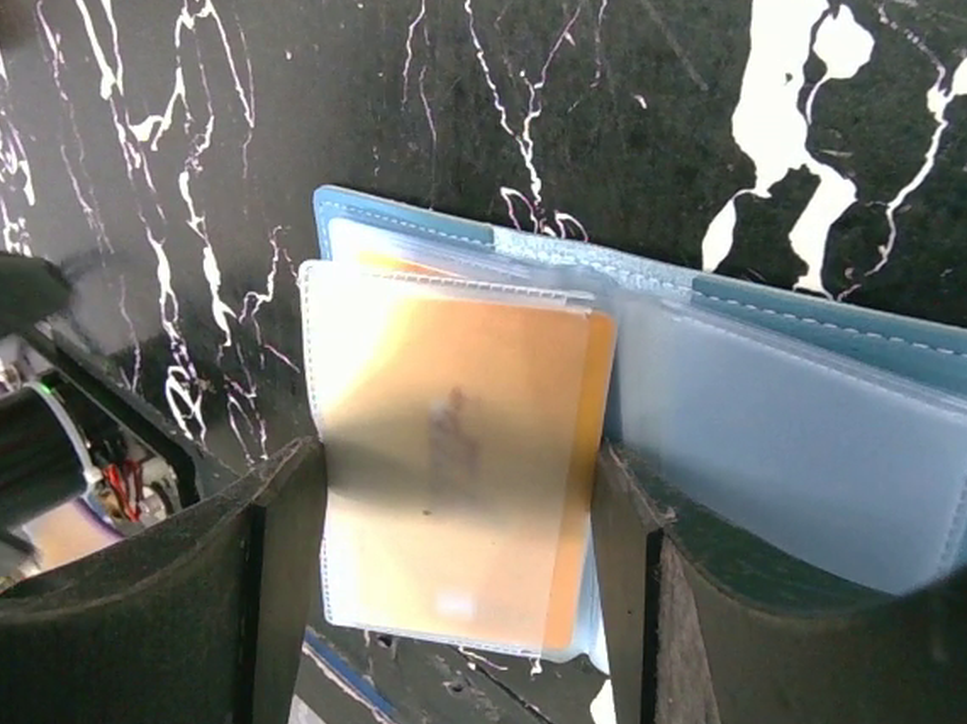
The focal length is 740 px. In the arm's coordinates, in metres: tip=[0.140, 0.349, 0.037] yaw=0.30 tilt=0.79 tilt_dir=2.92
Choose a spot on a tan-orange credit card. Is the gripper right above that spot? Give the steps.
Tan-orange credit card: pixel (457, 368)
Spot straight below the gripper: (457, 453)
Gap right in the picture ≈ 0.005 m
Gap up in the picture ≈ 0.023 m
Picture right, in the arm's axes = (cos(yaw), sin(yaw)) = (cos(0.30), sin(0.30)) = (0.955, 0.296)
Picture up, in the arm's axes = (-sin(yaw), cos(yaw)) = (-0.296, 0.955)
Move = gap right · picture right + gap up · picture up = 0.005 · (0.955, 0.296) + 0.023 · (-0.296, 0.955) = (-0.002, 0.023) m
New position = tip + move = (0.140, 0.349) + (-0.002, 0.023) = (0.138, 0.372) m
Distance to move = √((-0.002)² + 0.023²) = 0.023 m
Lined up (within 0.02 m)? 0.023 ≥ 0.02, so no
